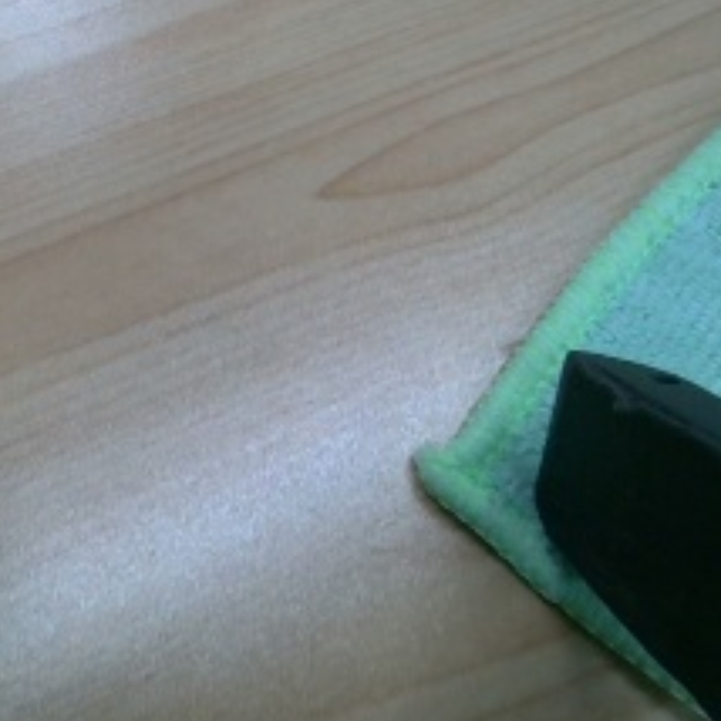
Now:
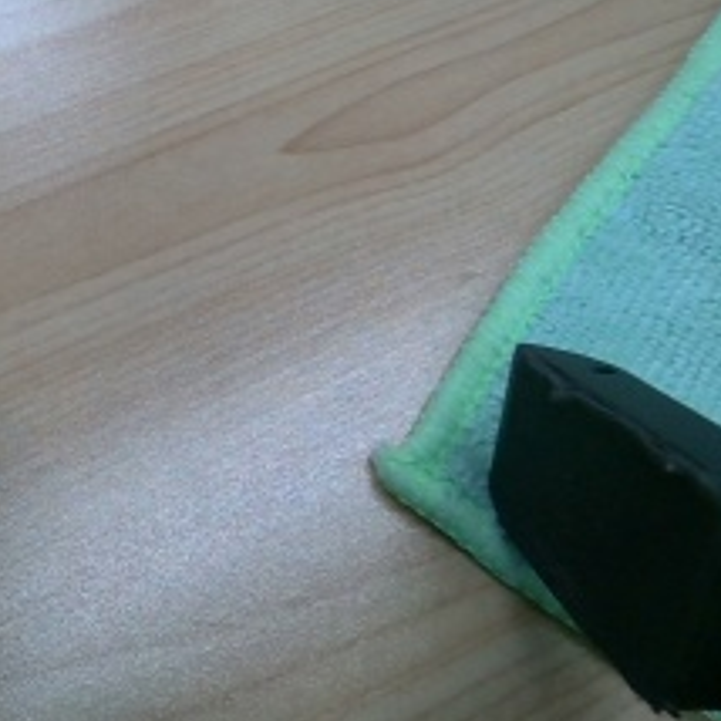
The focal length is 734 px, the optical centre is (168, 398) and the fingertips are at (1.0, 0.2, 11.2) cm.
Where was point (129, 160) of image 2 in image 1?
[151, 202]
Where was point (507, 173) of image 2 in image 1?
[559, 227]
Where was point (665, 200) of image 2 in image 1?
out of view
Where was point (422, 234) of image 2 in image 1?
[465, 295]
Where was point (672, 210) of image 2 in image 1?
out of view
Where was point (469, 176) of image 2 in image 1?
[518, 230]
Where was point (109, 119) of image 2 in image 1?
[131, 156]
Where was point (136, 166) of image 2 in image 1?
[158, 210]
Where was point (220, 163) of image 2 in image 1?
[250, 208]
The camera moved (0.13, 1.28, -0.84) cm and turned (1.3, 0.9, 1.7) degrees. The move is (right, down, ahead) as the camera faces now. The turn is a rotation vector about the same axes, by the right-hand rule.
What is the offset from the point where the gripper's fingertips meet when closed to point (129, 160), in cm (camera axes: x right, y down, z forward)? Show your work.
Match in image 1: (151, 202)
Lens distortion: small
Without the rotation = (151, 202) rotated by (-1.3, -0.9, -1.7) degrees = (134, 220)
Parallax in y = 220 - 160 = 60 px
Pixels from centre = 220 - 398 = -178 px
Depth = (focal length * move down - pixels from centre * move ahead) / parallax = (734 * 1.28 - (-178) * (-0.84)) / 60 = (939.52 - 149.52) / 60 = 790 / 60 = 13.2 cm
Right of the camera = (x - centre x) * depth / focal length = (129 - 168) * 13.2 / 734 = -0.7 cm
Down from the camera = (y - centre y) * depth / focal length = (160 - 398) * 13.2 / 734 = -4.3 cm
From the fingertips = (right, down, depth) - fingertips = (-0.7, -4.3, 13.2) - (1.0, 0.2, 11.2) = (-1.7, -4.5, 2.0) cm
Is that point where the fingertips would close? no
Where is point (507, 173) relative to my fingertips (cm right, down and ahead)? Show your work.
Match in image 1: (559, 227)
Lens distortion: small
Without the rotation = (559, 227) rotated by (-1.3, -0.9, -1.7) degrees = (537, 235)
Parallax in y = 235 - 173 = 62 px
Pixels from centre = 235 - 398 = -163 px
Depth = (focal length * move down - pixels from centre * move ahead) / parallax = (734 * 1.28 - (-163) * (-0.84)) / 62 = (939.52 - 136.92) / 62 = 802.6 / 62 = 12.9 cm
Right of the camera = (x - centre x) * depth / focal length = (507 - 168) * 12.9 / 734 = 6.0 cm
Down from the camera = (y - centre y) * depth / focal length = (173 - 398) * 12.9 / 734 = -4.0 cm
From the fingertips = (right, down, depth) - fingertips = (6.0, -4.0, 12.9) - (1.0, 0.2, 11.2) = (5.0, -4.2, 1.7) cm
Is that point where the fingertips would close? no
